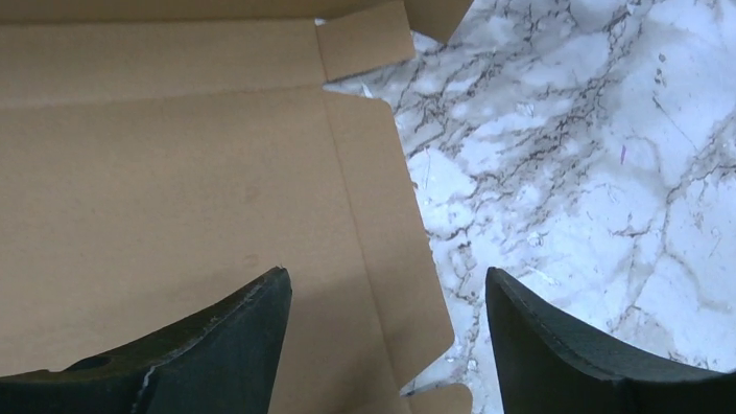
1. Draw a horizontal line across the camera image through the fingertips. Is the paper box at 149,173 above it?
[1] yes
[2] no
1
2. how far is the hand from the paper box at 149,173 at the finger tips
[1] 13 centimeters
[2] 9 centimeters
2
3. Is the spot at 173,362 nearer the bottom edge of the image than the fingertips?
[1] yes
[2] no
1
